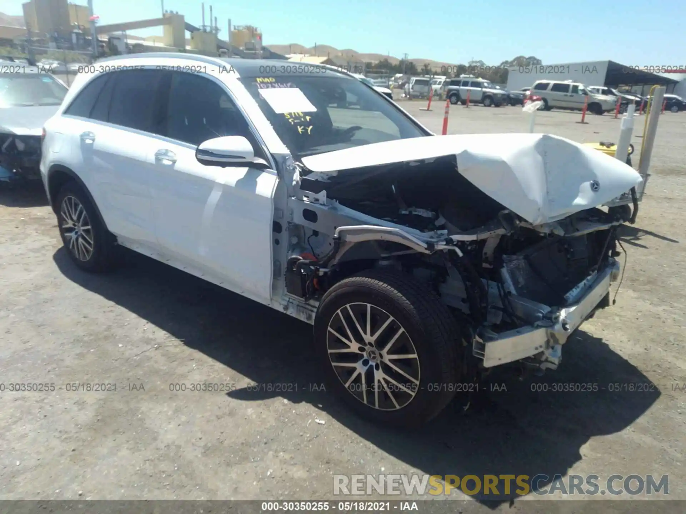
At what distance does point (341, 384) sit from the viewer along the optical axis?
124 inches

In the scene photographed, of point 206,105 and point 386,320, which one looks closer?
point 386,320

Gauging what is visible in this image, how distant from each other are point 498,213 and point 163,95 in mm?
2751

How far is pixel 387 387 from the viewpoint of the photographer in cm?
294

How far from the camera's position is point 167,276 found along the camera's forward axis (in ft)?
17.0

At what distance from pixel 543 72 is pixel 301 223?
2181 inches

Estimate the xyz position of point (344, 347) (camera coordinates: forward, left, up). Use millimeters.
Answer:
(3076, -7, -522)

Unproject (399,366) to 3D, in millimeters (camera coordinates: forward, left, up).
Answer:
(2857, -303, -584)

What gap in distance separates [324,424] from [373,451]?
355 millimetres

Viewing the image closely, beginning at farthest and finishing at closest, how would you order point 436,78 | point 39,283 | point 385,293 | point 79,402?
point 436,78, point 39,283, point 79,402, point 385,293

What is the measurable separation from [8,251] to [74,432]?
11.7 ft

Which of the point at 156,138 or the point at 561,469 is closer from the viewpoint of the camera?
the point at 561,469

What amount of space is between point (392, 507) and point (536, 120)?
26036 millimetres

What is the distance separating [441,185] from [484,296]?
865mm

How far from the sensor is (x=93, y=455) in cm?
283

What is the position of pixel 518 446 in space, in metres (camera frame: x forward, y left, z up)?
(2.96, -0.98, -1.05)

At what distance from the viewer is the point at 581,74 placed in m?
49.7

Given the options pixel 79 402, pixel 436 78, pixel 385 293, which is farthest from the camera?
pixel 436 78

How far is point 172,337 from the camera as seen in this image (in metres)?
4.04

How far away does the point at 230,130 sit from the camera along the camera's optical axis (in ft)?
11.8

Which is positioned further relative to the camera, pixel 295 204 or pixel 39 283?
pixel 39 283

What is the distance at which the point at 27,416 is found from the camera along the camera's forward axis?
10.3 feet

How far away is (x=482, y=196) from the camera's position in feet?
10.8
